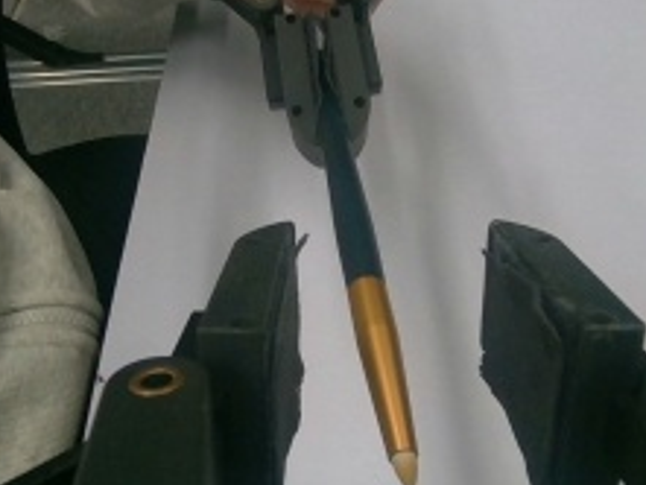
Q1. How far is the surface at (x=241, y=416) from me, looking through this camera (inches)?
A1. 2.9in or so.

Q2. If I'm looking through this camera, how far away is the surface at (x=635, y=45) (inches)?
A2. It's 12.7in away.

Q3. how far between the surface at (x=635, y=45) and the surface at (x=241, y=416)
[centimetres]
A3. Approximately 32.6cm.

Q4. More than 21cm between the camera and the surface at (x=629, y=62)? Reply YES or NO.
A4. YES.

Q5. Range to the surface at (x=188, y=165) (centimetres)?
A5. Somewhere near 29.4cm.

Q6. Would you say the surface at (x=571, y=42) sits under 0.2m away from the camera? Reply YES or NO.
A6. NO.

